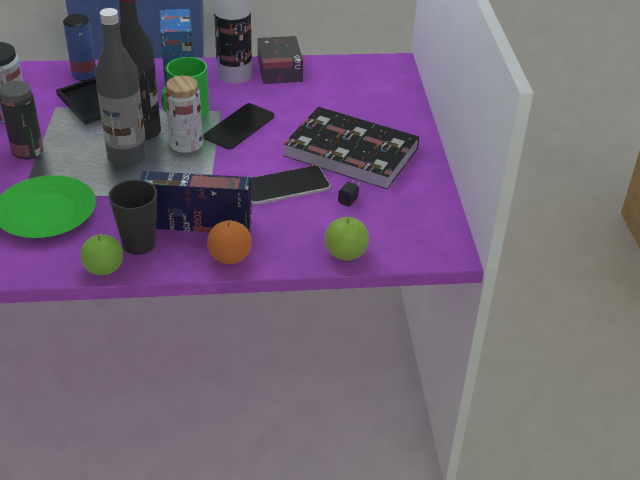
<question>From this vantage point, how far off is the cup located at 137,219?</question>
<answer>The depth is 1.56 m.</answer>
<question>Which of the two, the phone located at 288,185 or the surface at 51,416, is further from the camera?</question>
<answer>The surface at 51,416 is the farther one.</answer>
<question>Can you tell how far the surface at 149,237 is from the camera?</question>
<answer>Close to 1.60 m.</answer>
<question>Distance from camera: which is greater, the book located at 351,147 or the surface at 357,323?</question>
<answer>The surface at 357,323 is deeper.</answer>
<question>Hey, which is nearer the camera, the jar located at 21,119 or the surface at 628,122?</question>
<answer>The nearer one is the jar located at 21,119.</answer>
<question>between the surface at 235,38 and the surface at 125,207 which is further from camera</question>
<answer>The surface at 235,38.</answer>
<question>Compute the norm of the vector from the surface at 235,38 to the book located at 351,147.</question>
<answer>Roughly 0.37 m in a straight line.</answer>
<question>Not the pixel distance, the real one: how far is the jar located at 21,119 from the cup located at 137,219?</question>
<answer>Close to 0.37 m.</answer>
